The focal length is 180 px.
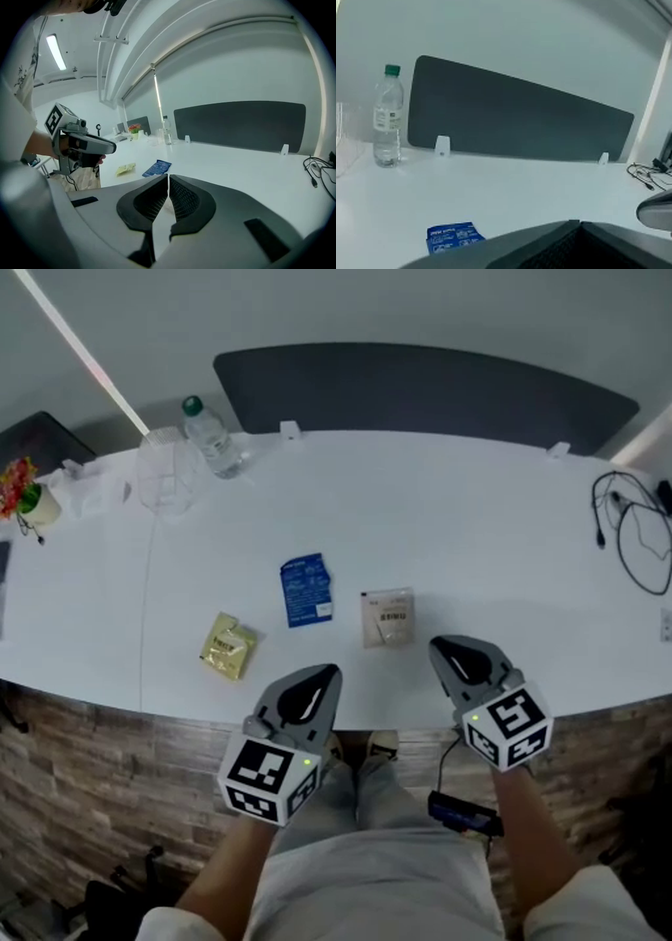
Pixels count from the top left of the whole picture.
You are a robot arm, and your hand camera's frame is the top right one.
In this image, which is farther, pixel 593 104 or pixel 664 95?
pixel 664 95

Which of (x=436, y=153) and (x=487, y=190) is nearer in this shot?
(x=487, y=190)

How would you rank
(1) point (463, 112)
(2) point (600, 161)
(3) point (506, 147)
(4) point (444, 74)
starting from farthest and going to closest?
(2) point (600, 161), (3) point (506, 147), (1) point (463, 112), (4) point (444, 74)

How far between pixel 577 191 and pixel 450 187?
12.50 inches

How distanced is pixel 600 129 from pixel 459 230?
1.874 ft

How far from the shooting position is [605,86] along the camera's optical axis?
0.855 m

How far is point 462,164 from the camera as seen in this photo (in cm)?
51.1

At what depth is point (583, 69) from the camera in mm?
808

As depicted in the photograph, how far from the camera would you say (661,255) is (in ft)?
0.140

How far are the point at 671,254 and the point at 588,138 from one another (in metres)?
0.631

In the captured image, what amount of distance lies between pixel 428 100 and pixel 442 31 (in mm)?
373

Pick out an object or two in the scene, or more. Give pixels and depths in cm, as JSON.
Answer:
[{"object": "blue packet", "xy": [453, 238], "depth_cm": 27.0}]

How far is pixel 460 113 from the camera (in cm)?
51.1

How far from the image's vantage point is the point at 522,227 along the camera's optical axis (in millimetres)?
320

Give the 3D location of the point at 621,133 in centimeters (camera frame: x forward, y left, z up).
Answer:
(64.8, -48.0, 0.3)

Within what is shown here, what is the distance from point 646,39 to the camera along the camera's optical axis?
0.796 meters

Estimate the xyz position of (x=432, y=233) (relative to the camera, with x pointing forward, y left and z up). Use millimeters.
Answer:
(273, 117, -146)

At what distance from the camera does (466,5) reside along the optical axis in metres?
0.670
